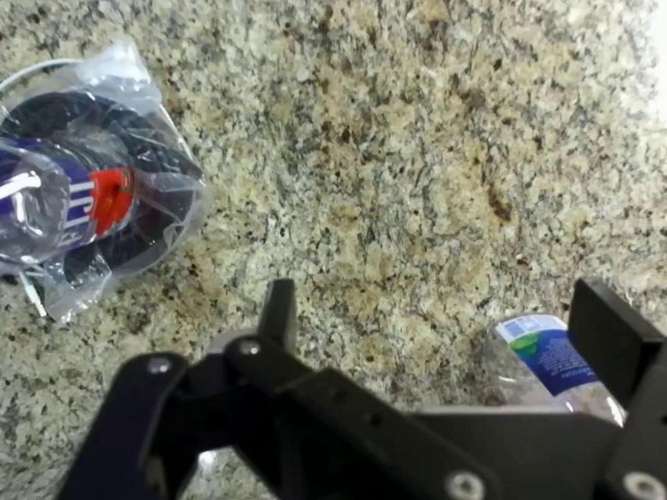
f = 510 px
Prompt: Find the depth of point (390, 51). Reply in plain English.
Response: I'd say 359 mm.

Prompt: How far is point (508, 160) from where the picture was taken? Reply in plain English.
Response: It's 377 mm away.

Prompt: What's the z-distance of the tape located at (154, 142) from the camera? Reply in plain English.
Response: The camera is 346 mm from the tape located at (154, 142).

